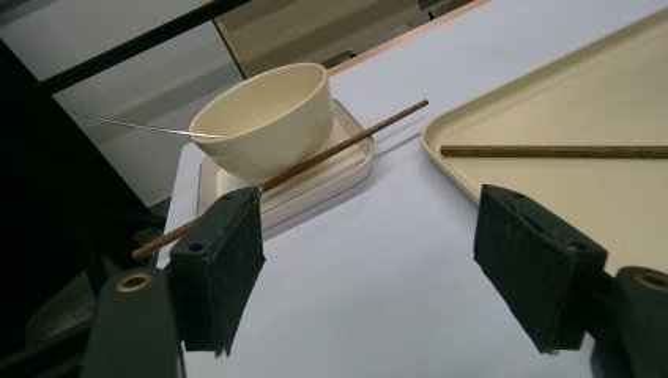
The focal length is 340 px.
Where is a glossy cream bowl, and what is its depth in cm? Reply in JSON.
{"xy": [270, 142], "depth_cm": 23.9}
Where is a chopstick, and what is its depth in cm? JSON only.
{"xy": [308, 163], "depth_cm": 25.9}
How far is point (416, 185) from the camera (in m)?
0.236
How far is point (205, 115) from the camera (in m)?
0.302
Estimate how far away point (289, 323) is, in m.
0.189
